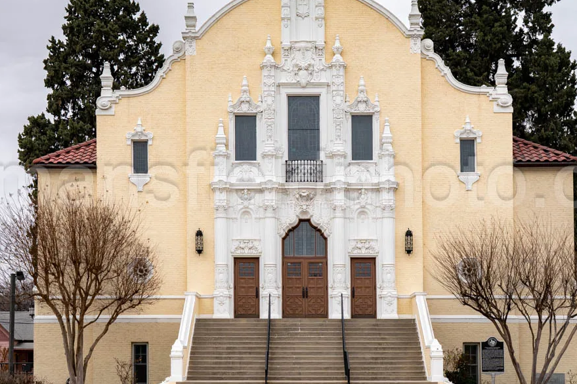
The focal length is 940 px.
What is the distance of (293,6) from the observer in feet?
107

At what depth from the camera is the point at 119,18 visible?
45751mm

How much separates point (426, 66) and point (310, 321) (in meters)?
9.73

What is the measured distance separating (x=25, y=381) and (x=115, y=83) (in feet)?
69.7

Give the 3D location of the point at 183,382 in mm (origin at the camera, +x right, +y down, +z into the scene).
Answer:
(-2975, 5402, 26782)

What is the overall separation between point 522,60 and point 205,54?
57.6 feet

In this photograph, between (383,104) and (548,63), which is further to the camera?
(548,63)

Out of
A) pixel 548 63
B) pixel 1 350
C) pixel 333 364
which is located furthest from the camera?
pixel 1 350

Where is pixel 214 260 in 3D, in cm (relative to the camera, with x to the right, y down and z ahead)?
(-249, 230, 3164)

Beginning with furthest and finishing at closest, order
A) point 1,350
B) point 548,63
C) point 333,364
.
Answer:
point 1,350, point 548,63, point 333,364

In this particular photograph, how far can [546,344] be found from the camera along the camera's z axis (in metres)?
31.9

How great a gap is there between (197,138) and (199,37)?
3537 mm

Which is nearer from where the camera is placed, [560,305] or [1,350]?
[560,305]

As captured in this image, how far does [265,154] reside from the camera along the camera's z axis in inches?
1247

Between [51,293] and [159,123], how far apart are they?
22.5 feet

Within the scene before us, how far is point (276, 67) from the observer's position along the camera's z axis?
3218cm

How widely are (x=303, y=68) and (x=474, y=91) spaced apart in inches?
236

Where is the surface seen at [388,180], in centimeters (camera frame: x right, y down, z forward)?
(336, -38, 3143)

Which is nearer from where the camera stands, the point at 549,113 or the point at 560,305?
the point at 560,305

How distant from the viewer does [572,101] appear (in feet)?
134

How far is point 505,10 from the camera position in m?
43.8

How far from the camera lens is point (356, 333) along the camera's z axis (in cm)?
2960

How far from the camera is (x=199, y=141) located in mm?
32168
